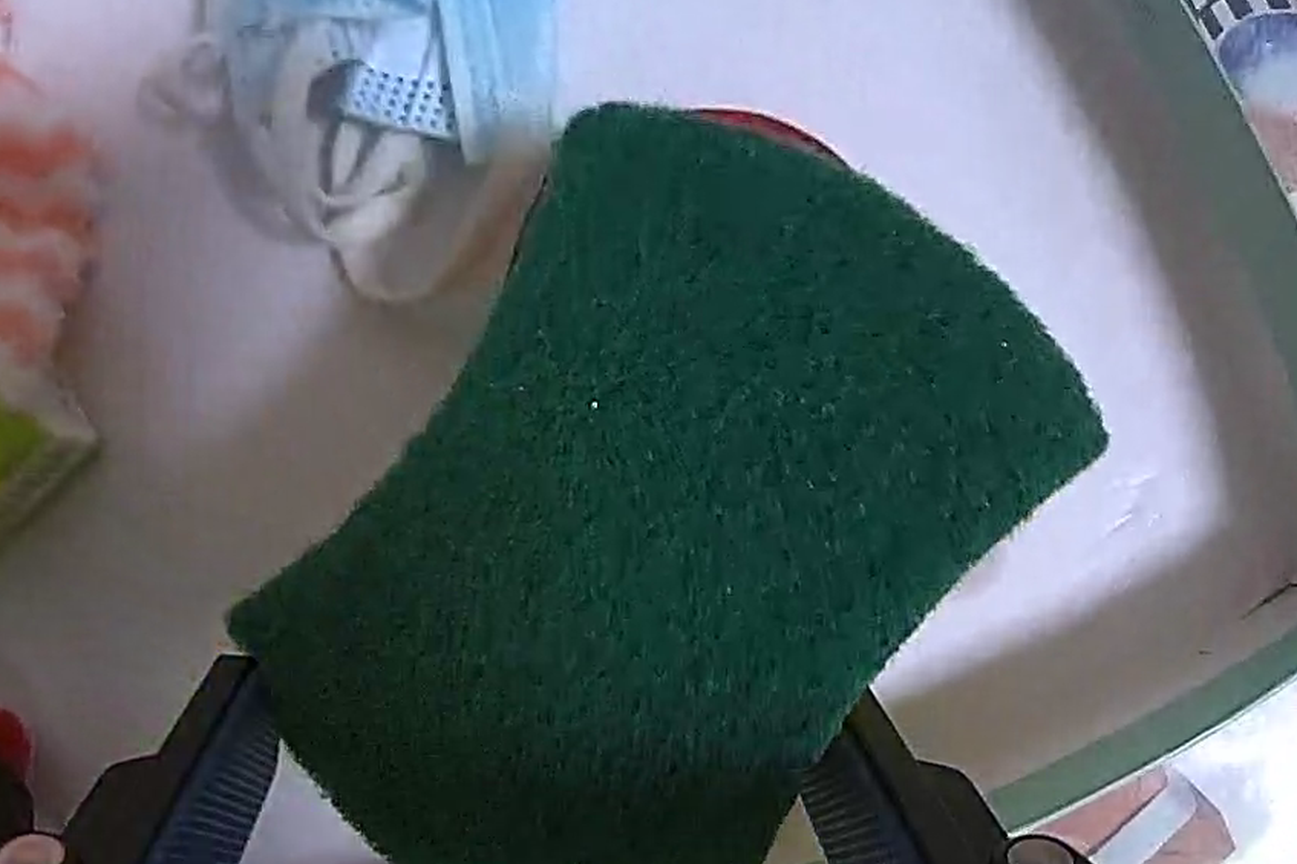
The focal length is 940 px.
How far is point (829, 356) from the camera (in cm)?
9.7
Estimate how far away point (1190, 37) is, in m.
0.117
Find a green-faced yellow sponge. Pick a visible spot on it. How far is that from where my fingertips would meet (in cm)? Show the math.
Where the fingertips would meet: at (531, 679), depth: about 12.9 cm
Green-faced yellow sponge: at (662, 569), depth: about 9.9 cm
Ahead = object depth - fingertip depth = 9.9 - 12.9 = -3.0 cm
Right of the fingertips: about 1.4 cm
Down from the fingertips: about -2.1 cm
Distance = sqrt(ahead^2 + right^2 + down^2) = sqrt((-3.0)^2 + 1.4^2 + (-2.1)^2) = 3.9 cm
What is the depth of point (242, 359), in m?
0.164
